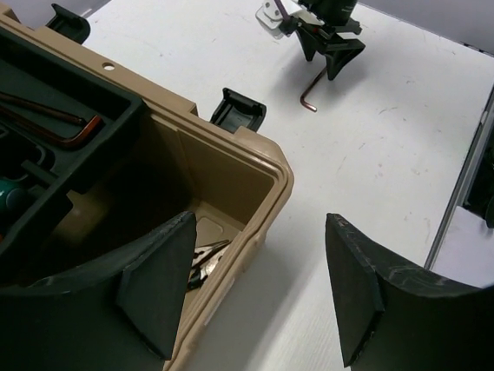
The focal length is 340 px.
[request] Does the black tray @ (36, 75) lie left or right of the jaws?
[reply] Should be left.
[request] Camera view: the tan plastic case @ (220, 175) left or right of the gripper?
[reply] Left.
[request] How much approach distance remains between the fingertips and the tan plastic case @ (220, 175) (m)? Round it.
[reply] 0.15 meters along the approach axis.
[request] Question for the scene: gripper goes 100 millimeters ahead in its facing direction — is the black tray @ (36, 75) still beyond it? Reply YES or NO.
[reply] YES
